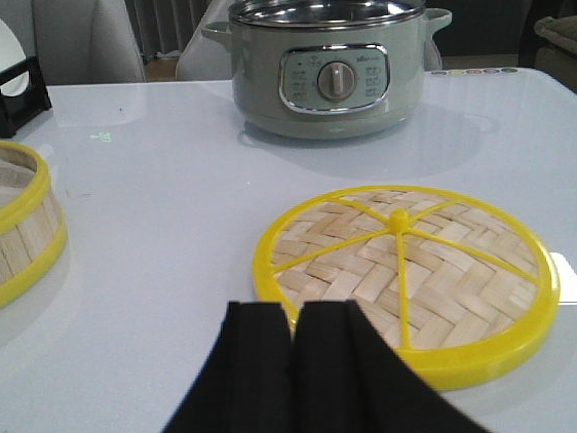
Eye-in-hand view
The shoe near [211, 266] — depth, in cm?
I don't see the shoe anywhere in the frame.
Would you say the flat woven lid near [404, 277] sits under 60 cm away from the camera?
Yep
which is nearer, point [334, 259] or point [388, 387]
Looks like point [388, 387].
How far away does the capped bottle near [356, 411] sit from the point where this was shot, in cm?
I don't see any capped bottle in this image.
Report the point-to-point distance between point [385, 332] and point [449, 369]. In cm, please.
Roughly 4.0 cm.
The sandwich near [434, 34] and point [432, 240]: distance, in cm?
I don't see the sandwich anywhere in the frame.
